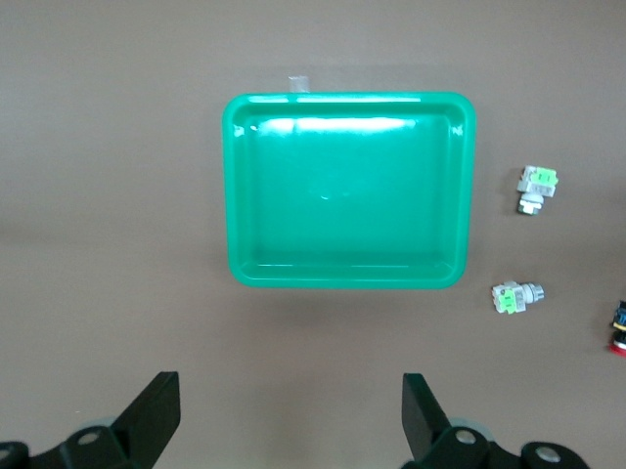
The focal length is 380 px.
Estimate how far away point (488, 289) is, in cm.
56.3
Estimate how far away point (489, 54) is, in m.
0.492
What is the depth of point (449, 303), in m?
0.570
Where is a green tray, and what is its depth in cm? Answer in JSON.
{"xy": [346, 278], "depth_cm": 54.0}
